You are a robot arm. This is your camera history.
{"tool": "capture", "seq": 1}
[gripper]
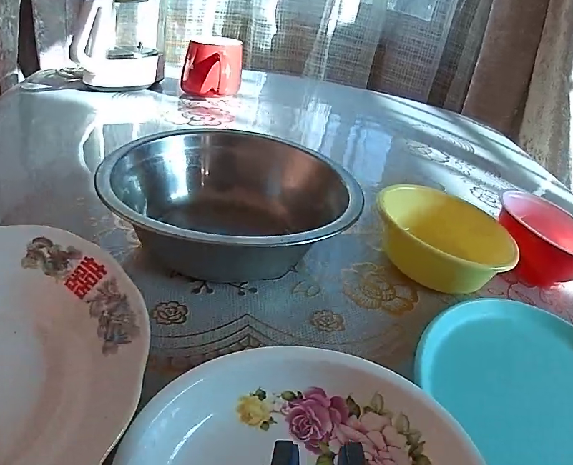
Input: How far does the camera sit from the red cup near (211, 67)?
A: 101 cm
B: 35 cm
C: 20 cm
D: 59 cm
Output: D: 59 cm
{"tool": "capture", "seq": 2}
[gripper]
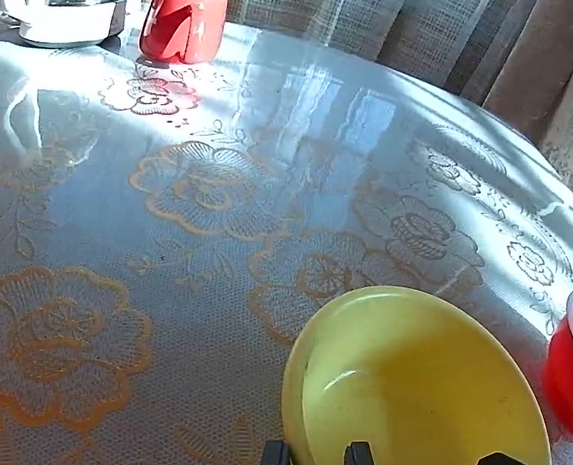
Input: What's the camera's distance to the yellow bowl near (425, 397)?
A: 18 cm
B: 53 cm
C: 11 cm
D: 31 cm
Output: A: 18 cm
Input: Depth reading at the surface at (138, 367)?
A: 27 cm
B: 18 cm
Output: B: 18 cm
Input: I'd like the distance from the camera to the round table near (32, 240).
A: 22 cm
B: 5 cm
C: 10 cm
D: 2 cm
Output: A: 22 cm
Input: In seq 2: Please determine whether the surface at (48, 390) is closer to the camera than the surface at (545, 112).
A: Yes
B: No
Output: A: Yes
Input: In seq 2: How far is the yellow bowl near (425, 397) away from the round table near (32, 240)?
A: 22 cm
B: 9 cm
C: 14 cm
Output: A: 22 cm
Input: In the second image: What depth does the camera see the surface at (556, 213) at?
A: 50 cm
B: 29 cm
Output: A: 50 cm
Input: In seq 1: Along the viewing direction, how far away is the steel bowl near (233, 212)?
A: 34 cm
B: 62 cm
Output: A: 34 cm
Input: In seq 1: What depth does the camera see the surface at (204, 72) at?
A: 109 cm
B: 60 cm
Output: B: 60 cm
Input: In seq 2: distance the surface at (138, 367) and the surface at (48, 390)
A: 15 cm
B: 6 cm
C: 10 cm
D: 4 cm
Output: D: 4 cm
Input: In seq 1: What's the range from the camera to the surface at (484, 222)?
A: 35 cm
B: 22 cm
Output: A: 35 cm
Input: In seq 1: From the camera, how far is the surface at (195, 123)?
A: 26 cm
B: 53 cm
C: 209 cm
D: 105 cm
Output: B: 53 cm
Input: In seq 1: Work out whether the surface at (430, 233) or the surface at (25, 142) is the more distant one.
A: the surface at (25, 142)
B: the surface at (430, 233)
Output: A: the surface at (25, 142)
